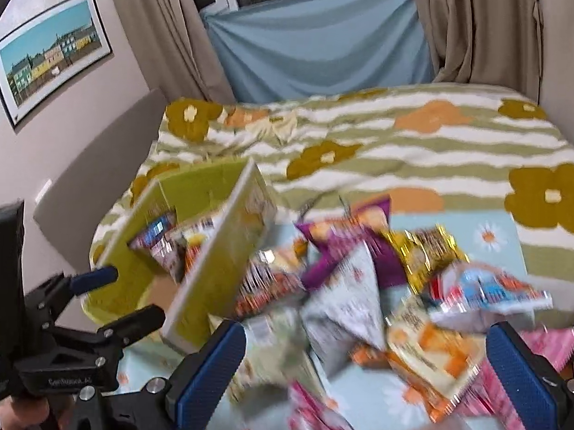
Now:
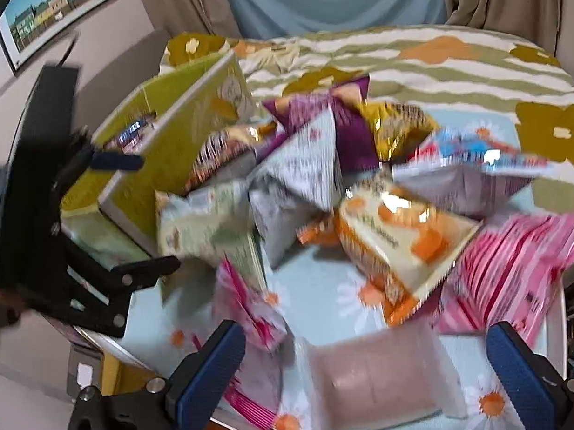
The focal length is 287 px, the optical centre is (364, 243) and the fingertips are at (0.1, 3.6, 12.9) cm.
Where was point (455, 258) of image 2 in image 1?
[476, 367]
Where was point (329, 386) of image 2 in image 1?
out of view
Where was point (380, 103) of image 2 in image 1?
[405, 232]
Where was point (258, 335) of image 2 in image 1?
out of view
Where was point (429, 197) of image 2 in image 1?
[456, 328]
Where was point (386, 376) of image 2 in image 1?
out of view
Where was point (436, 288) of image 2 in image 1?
[464, 394]
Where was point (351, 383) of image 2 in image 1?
out of view
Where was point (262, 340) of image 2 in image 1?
out of view
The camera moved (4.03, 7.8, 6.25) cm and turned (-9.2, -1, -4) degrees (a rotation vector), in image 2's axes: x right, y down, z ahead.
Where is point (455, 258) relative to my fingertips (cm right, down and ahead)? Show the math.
Match in image 1: (476, 367)
Lens distortion: too large to triangulate
Estimated depth ≈ 19.8 cm
Right of the camera ≈ 6.5 cm
Down from the camera ≈ 1.1 cm
Offset = (right, down, depth) - fingertips = (6.5, 1.1, 19.8) - (0.1, 3.6, 12.9) = (6.4, -2.5, 6.9) cm
Between the fingers? no
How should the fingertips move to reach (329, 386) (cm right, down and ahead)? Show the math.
Match in image 1: out of view, so can't triangulate
Estimated depth ≈ 16.8 cm
Right of the camera ≈ -2.3 cm
Down from the camera ≈ 9.2 cm
Offset = (right, down, depth) - fingertips = (-2.3, 9.2, 16.8) - (0.1, 3.6, 12.9) = (-2.4, 5.6, 3.9) cm
Between the fingers? no
